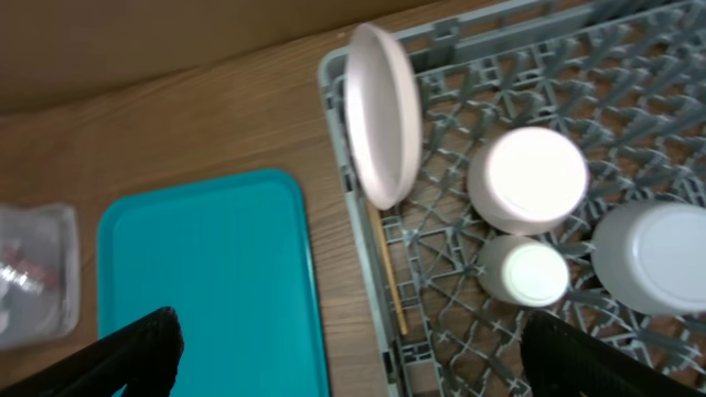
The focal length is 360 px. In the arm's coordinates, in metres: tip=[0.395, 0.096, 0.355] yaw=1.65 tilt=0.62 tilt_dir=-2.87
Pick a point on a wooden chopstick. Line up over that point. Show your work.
Wooden chopstick: at (388, 270)
Going straight down, the gripper lands at: (387, 276)
Error right in the image ~ 0.001 m
Error up in the image ~ 0.007 m
Image right, in the arm's axes = (cos(yaw), sin(yaw)) = (cos(1.65), sin(1.65)) = (-0.079, 0.997)
Image up, in the arm's axes = (-sin(yaw), cos(yaw)) = (-0.997, -0.079)
Move = error right * image right + error up * image up = 0.001 * (-0.079, 0.997) + 0.007 * (-0.997, -0.079) = (-0.007, 0.000) m
New position = tip + move = (0.395, 0.096) + (-0.007, 0.000) = (0.388, 0.096) m
Length of the move = sqrt((-0.007)**2 + 0.000**2) = 0.007 m
Lined up before moving (within 0.02 m)? 0.007 < 0.02, so yes
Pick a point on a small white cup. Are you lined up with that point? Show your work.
Small white cup: at (524, 274)
Going straight down, the gripper lands at: (387, 276)
Error right in the image ~ 0.126 m
Error up in the image ~ 0.007 m
Image right, in the arm's axes = (cos(yaw), sin(yaw)) = (cos(1.65), sin(1.65)) = (-0.079, 0.997)
Image up, in the arm's axes = (-sin(yaw), cos(yaw)) = (-0.997, -0.079)
Move = error right * image right + error up * image up = 0.126 * (-0.079, 0.997) + 0.007 * (-0.997, -0.079) = (-0.017, 0.125) m
New position = tip + move = (0.395, 0.096) + (-0.017, 0.125) = (0.378, 0.221) m
Length of the move = sqrt((-0.017)**2 + 0.125**2) = 0.126 m
Lined up (within 0.02 m)? 0.126 >= 0.02, so no
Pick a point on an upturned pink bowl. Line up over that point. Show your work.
Upturned pink bowl: at (527, 180)
Going straight down, the gripper lands at: (387, 276)
Error right in the image ~ 0.142 m
Error up in the image ~ 0.099 m
Image right, in the arm's axes = (cos(yaw), sin(yaw)) = (cos(1.65), sin(1.65)) = (-0.079, 0.997)
Image up, in the arm's axes = (-sin(yaw), cos(yaw)) = (-0.997, -0.079)
Move = error right * image right + error up * image up = 0.142 * (-0.079, 0.997) + 0.099 * (-0.997, -0.079) = (-0.110, 0.134) m
New position = tip + move = (0.395, 0.096) + (-0.110, 0.134) = (0.285, 0.230) m
Length of the move = sqrt((-0.110)**2 + 0.134**2) = 0.173 m
Lined up before moving (within 0.02 m)? 0.173 >= 0.02, so no
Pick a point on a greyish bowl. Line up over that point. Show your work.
Greyish bowl: at (656, 254)
Going straight down, the gripper lands at: (387, 276)
Error right in the image ~ 0.249 m
Error up in the image ~ 0.026 m
Image right, in the arm's axes = (cos(yaw), sin(yaw)) = (cos(1.65), sin(1.65)) = (-0.079, 0.997)
Image up, in the arm's axes = (-sin(yaw), cos(yaw)) = (-0.997, -0.079)
Move = error right * image right + error up * image up = 0.249 * (-0.079, 0.997) + 0.026 * (-0.997, -0.079) = (-0.046, 0.246) m
New position = tip + move = (0.395, 0.096) + (-0.046, 0.246) = (0.349, 0.342) m
Length of the move = sqrt((-0.046)**2 + 0.246**2) = 0.250 m
Lined up before moving (within 0.02 m)? 0.250 >= 0.02, so no
